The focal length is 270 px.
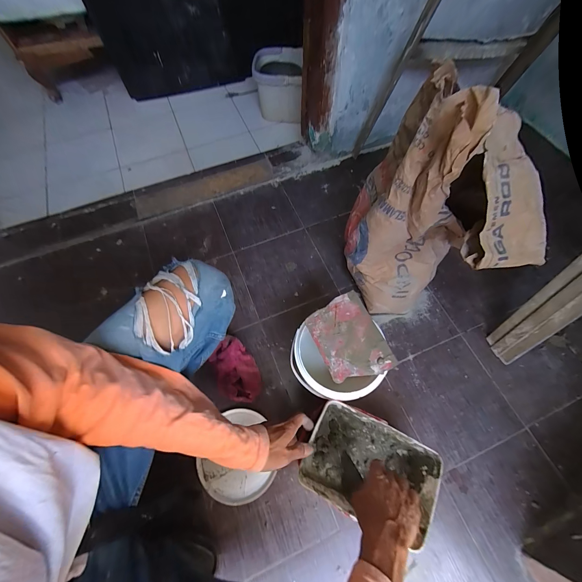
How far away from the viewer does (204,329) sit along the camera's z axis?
45.9 centimetres

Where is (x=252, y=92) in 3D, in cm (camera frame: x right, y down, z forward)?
(-19.8, -102.2, 137.6)

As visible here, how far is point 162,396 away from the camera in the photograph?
0.352m

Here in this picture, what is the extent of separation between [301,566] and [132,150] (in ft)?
5.481

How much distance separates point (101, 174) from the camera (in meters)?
1.389

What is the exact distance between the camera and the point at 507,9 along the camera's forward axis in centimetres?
77.8

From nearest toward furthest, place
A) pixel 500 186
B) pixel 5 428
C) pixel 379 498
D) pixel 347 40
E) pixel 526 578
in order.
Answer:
pixel 5 428 → pixel 500 186 → pixel 379 498 → pixel 526 578 → pixel 347 40

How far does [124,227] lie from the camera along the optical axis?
89.2cm

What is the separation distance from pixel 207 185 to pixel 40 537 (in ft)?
3.198

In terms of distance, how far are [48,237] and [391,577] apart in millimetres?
1192

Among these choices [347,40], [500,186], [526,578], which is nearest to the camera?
[500,186]

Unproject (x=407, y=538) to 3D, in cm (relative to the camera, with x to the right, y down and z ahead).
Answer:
(15.8, 33.6, 36.2)

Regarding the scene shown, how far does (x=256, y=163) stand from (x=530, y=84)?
1.117 m

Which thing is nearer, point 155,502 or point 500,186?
point 500,186

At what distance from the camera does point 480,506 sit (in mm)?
582

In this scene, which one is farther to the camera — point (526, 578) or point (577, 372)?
point (577, 372)

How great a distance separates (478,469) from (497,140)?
2.208 ft

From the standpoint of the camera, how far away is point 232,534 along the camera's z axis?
22.16 inches

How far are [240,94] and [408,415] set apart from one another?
162.2cm

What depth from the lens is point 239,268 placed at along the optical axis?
2.729 ft

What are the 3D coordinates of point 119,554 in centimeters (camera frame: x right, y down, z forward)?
(-21.3, 32.7, 33.1)

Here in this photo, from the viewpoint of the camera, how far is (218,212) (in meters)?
0.918
